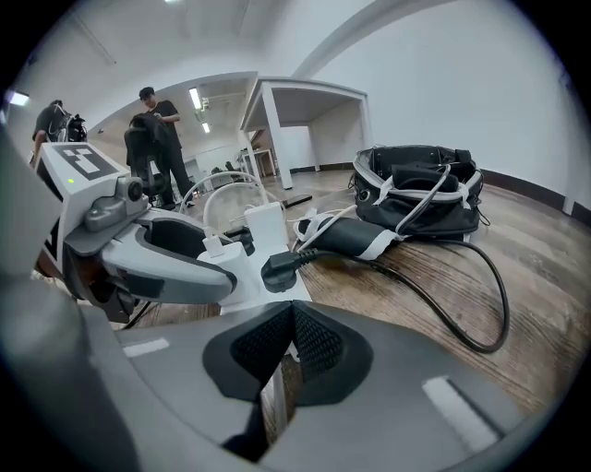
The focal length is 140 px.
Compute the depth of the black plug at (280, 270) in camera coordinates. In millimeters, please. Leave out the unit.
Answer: 135
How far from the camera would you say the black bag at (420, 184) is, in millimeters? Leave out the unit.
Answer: 166
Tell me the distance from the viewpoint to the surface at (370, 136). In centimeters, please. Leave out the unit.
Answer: 107
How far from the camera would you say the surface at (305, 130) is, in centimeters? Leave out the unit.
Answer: 187
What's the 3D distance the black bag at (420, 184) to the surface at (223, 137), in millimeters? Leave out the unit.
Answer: 6839
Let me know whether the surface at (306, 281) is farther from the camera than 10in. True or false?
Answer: False.
